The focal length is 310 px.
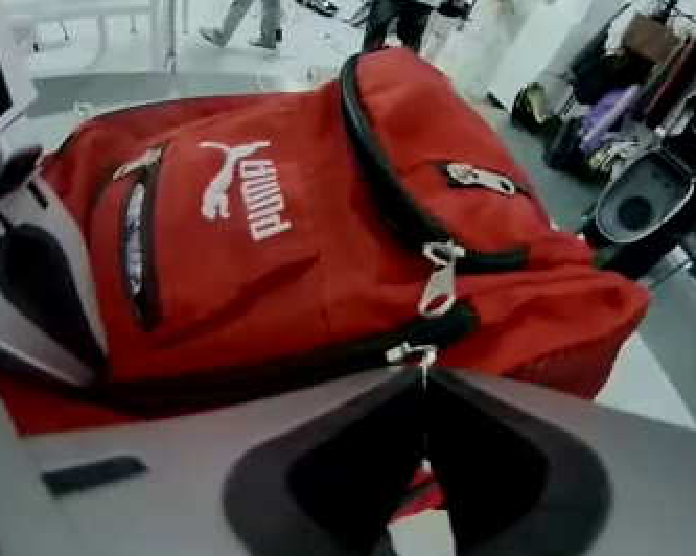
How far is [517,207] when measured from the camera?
0.163 meters

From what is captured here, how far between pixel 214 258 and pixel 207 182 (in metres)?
0.051

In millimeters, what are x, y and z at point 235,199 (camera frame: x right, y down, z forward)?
(-70, -46, 190)

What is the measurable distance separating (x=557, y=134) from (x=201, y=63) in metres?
2.951

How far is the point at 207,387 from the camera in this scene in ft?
0.511

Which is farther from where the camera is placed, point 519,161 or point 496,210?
point 519,161

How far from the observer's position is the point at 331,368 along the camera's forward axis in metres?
0.151

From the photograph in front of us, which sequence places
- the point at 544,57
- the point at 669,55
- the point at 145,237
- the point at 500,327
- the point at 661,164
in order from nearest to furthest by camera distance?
the point at 500,327, the point at 145,237, the point at 661,164, the point at 669,55, the point at 544,57

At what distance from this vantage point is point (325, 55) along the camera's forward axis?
2.569 meters

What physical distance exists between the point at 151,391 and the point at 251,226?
103mm

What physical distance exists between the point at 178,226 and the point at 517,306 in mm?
186

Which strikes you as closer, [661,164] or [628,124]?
[661,164]

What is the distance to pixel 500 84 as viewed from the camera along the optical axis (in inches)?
91.25

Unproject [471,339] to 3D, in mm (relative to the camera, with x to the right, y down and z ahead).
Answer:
(55, 30, 138)

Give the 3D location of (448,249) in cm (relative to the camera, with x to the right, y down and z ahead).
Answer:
(4.5, -1.2, 13.9)

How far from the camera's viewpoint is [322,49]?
2.644 m

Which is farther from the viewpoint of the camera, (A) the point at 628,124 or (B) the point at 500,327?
(A) the point at 628,124

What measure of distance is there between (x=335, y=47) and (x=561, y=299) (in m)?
3.500

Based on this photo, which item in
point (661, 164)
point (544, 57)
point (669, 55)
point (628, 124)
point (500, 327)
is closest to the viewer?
point (500, 327)

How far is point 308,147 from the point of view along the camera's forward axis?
0.210 meters

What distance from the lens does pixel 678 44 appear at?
93.2 centimetres

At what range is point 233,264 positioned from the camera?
0.561ft

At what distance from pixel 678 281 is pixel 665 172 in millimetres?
1499
